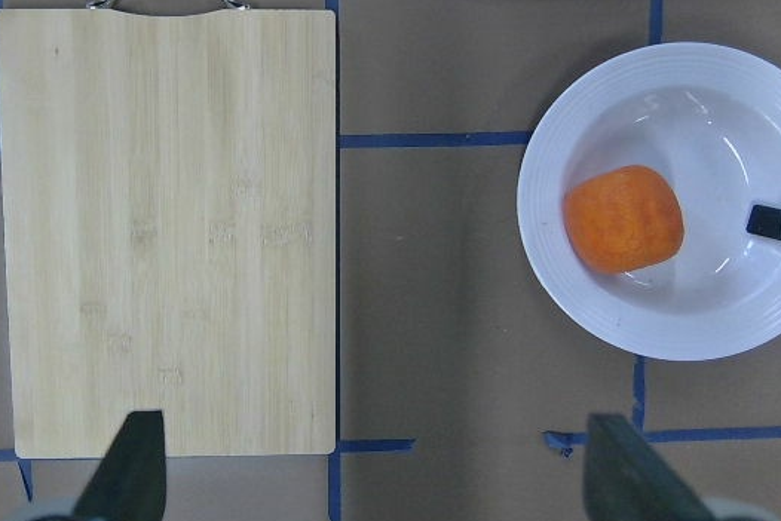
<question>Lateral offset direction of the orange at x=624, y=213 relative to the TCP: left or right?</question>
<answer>Right, that's it.</answer>
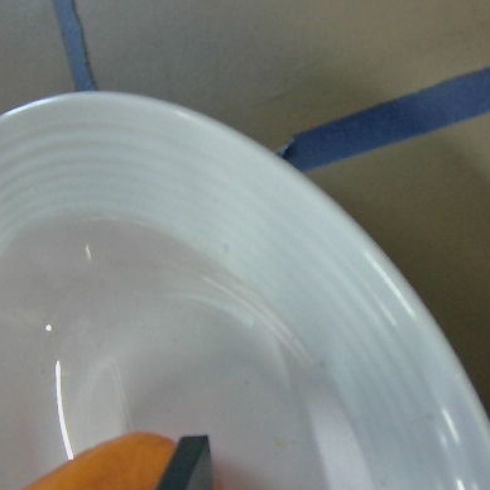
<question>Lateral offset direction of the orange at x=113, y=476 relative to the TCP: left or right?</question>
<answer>Left, that's it.</answer>
